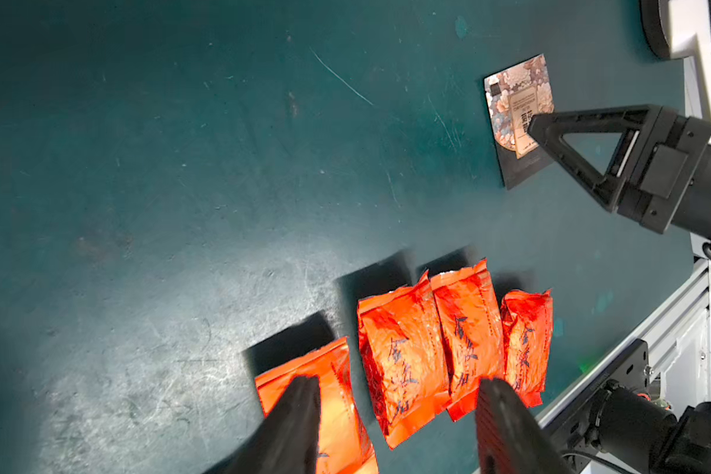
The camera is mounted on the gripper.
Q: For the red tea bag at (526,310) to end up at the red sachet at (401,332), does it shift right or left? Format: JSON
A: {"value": "left"}
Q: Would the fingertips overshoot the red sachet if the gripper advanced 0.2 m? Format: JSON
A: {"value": true}
